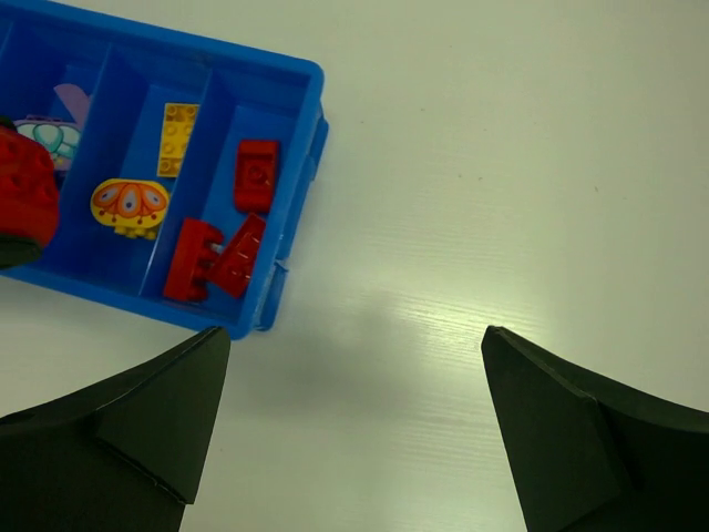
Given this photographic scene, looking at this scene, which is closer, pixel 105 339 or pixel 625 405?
pixel 625 405

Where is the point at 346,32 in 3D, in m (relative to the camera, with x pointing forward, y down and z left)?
(0.392, -0.216, 0.015)

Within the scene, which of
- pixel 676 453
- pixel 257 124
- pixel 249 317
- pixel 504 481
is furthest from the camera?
pixel 257 124

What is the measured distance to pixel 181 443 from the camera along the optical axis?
108 mm

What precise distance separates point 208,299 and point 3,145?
0.620 feet

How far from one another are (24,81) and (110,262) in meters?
0.163

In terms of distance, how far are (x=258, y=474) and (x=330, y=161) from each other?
0.267 m

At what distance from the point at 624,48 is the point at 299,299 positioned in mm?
363

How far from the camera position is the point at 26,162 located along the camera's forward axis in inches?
7.94

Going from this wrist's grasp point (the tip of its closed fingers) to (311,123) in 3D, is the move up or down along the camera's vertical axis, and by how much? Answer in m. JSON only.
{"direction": "up", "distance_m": 0.122}

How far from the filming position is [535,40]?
1.272 feet

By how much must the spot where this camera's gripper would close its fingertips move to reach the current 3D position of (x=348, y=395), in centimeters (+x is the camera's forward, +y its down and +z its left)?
(20.7, 7.9, 0.9)

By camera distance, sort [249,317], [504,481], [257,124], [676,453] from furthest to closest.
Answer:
[257,124], [504,481], [249,317], [676,453]

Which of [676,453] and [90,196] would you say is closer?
[676,453]

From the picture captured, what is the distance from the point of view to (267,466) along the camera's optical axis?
350 mm

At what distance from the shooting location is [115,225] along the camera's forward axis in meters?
0.339

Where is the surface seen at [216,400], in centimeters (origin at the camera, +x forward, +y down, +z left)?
(13.5, 4.0, 4.5)

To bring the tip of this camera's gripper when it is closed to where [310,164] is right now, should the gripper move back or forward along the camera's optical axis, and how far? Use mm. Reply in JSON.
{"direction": "forward", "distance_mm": 168}

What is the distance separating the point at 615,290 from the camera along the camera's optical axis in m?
0.360

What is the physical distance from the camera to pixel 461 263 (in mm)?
366

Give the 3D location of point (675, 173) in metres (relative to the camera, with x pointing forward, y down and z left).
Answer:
(0.371, -0.084, -0.269)

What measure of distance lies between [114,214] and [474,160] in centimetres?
29.8

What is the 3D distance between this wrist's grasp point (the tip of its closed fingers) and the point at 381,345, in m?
0.215

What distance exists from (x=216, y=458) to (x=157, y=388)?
295mm

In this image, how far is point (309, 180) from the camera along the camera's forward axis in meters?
0.349

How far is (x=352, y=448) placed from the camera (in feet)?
1.150

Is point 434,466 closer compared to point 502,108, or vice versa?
point 434,466
